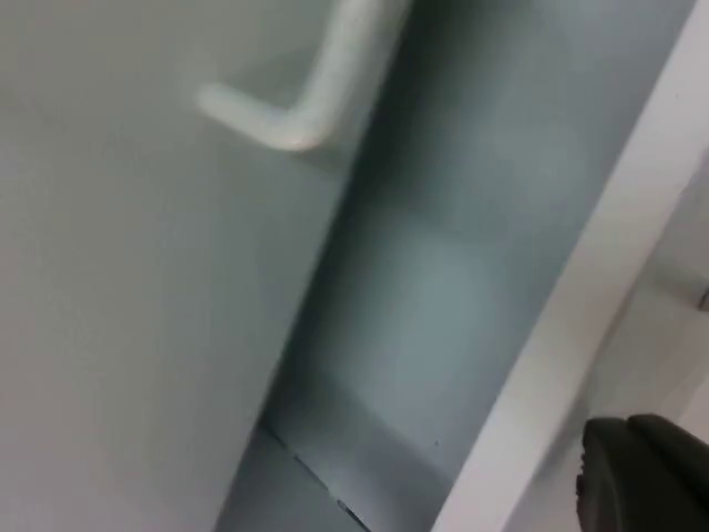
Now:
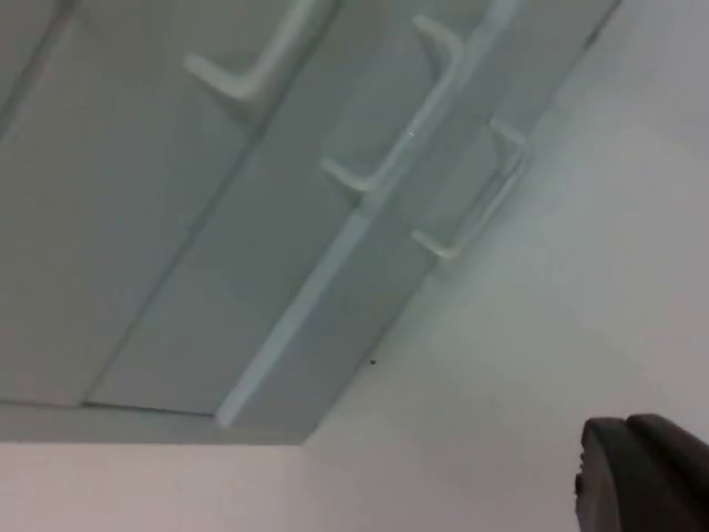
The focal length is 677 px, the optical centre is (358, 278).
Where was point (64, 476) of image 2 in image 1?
out of view
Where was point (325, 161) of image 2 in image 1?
[185, 84]
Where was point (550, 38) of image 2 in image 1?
out of view
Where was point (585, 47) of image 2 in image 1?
out of view
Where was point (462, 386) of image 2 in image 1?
hidden
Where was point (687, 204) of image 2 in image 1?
out of view
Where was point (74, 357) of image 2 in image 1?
out of view
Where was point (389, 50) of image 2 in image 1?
out of view
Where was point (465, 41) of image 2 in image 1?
out of view
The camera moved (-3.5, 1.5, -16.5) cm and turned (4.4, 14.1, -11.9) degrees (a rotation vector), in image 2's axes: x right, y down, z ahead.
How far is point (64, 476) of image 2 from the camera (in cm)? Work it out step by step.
In image 1: out of view, so can't triangulate
Estimated depth ≈ 48.2 cm
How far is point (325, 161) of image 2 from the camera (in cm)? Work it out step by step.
In image 1: (185, 84)
Lens distortion: small
With the camera's turn undone = (185, 84) rotated by (-4.4, -14.1, 11.9) degrees = (43, 73)
Disparity in x = 43 − 325 = -282 px
Pixels from centre = 43 − 358 = -315 px
Depth = (focal length × move right − pixels from centre × move ahead) / disparity = (677 × (-3.5) − (-315) × (-16.5)) / (-282) = (-2369.5 − 5197.5) / (-282) = -7567 / (-282) = 26.8 cm
